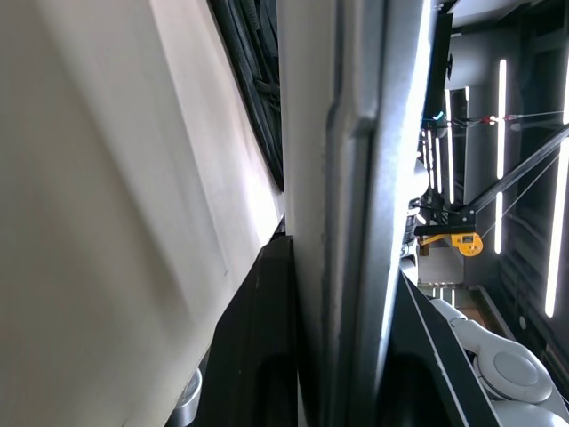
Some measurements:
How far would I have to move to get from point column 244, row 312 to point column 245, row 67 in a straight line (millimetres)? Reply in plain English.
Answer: The distance of point column 244, row 312 from point column 245, row 67 is about 348 millimetres.
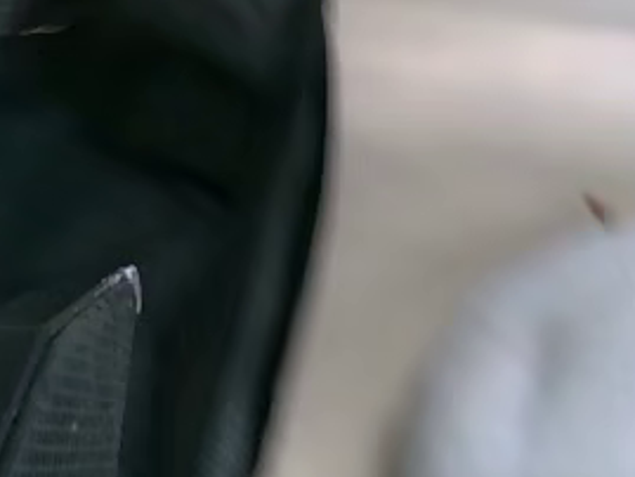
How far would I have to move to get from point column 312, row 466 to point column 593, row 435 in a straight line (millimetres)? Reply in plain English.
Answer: The distance of point column 312, row 466 from point column 593, row 435 is about 58 millimetres.
